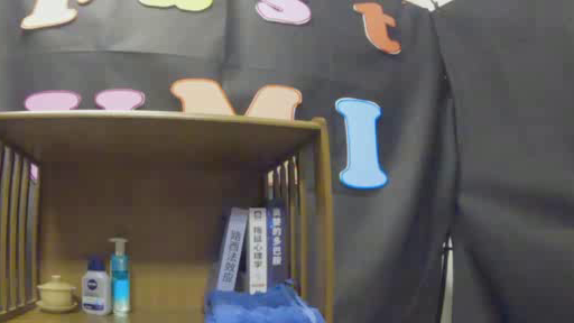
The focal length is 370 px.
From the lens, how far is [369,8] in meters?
1.37

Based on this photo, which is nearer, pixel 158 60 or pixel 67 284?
pixel 67 284

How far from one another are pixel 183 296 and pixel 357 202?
575 mm

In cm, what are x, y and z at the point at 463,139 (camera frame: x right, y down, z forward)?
(65.8, -11.7, 126.2)

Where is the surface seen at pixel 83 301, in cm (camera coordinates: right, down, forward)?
(-41.1, 31.6, 61.1)

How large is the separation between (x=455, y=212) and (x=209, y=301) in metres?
0.98

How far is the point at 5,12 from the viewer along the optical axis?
2.633 feet

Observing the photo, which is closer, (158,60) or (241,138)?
(241,138)

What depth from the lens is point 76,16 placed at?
0.90 metres

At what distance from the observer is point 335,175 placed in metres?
1.05

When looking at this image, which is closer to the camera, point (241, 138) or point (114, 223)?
point (241, 138)

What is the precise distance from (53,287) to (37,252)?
137mm

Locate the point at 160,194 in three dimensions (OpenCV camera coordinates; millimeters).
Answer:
(-295, 84, 823)

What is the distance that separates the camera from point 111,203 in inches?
30.64

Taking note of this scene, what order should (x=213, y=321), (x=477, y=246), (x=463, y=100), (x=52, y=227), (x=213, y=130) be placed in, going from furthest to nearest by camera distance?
(x=463, y=100) > (x=477, y=246) > (x=52, y=227) > (x=213, y=130) > (x=213, y=321)

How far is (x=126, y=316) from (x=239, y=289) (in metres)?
0.24

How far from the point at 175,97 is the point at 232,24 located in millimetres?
362

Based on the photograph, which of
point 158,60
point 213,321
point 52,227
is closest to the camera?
point 213,321

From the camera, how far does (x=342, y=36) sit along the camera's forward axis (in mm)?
1241

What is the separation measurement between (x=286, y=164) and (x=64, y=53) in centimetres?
70.7

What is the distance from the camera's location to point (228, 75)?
3.304 feet

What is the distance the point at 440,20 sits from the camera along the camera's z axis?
143.8 centimetres

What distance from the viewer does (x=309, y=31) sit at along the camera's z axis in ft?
3.90
